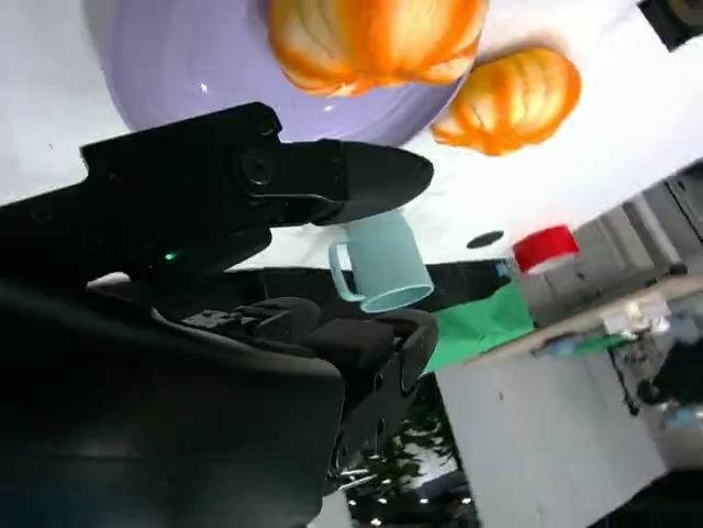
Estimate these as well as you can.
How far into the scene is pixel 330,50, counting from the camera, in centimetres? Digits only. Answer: 19.2
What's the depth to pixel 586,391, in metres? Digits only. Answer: 2.593
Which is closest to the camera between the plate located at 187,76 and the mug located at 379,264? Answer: plate
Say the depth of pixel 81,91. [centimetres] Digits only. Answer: 23.3
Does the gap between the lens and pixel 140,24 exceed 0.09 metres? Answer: yes
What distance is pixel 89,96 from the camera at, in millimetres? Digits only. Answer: 237
